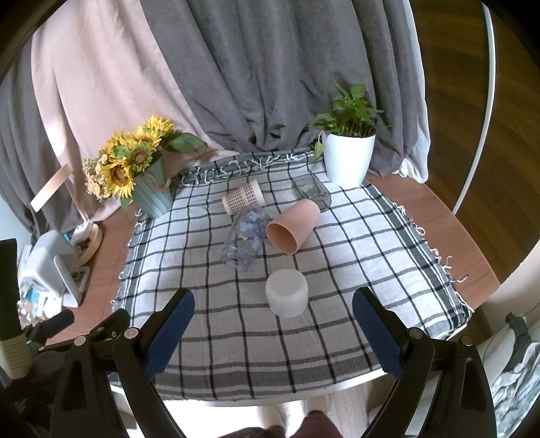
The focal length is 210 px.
In real life, the one that is shorter in length out of the plain white cup at pixel (286, 285) and the white plant pot at pixel (347, 155) is the plain white cup.
Considering only the image's vertical axis, the way the plain white cup at pixel (286, 285) lies from the checked cloth at pixel (235, 351) is up.
the depth move for the white plant pot at pixel (347, 155) to reach the plain white cup at pixel (286, 285), relative to the camera, is closer
